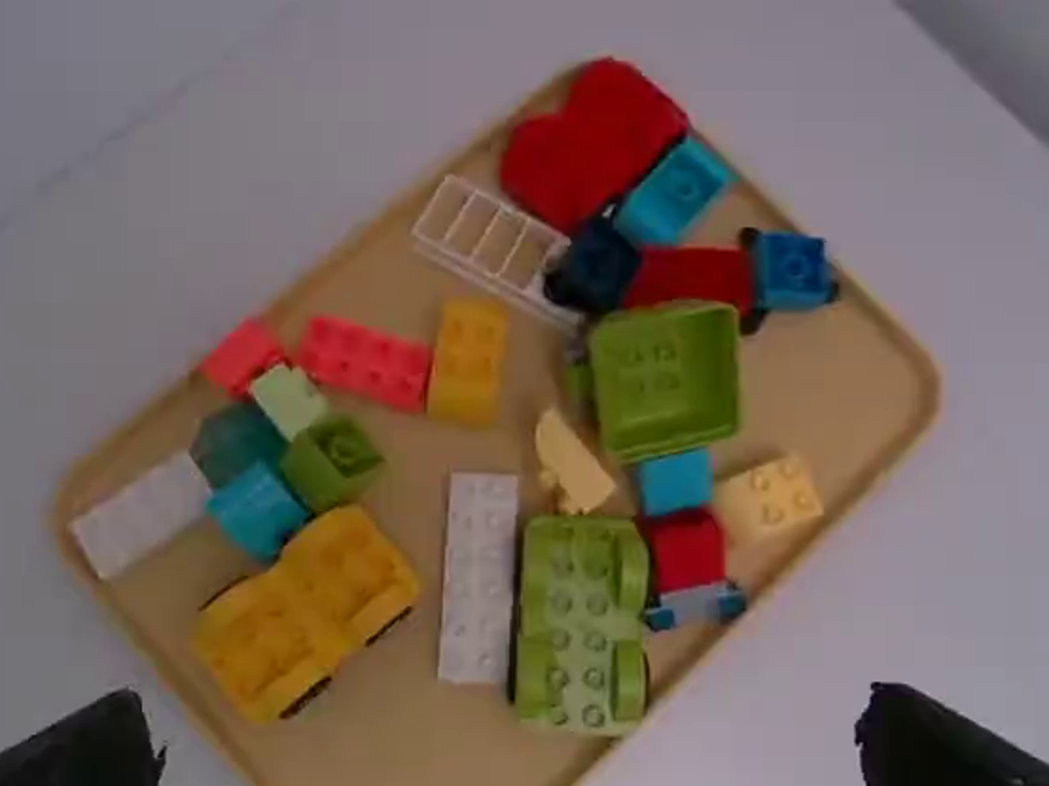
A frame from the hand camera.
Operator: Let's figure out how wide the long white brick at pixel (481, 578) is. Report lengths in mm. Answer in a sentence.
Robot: From the image, the width of the long white brick at pixel (481, 578) is estimated at 33 millimeters.
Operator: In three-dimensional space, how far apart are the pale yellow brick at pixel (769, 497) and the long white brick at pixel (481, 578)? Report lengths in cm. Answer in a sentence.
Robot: Measured in 3D, the distance from the pale yellow brick at pixel (769, 497) to the long white brick at pixel (481, 578) is 14 centimeters.
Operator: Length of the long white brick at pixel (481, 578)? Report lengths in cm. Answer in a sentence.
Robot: Based on the photo, the length of the long white brick at pixel (481, 578) is estimated at 10 centimeters.
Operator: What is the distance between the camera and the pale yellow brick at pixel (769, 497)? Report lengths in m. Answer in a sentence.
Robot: The pale yellow brick at pixel (769, 497) appears at a camera distance of 0.35 meters.
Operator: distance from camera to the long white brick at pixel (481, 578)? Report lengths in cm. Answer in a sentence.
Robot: From where the picture was taken, the long white brick at pixel (481, 578) is about 34 centimeters away.
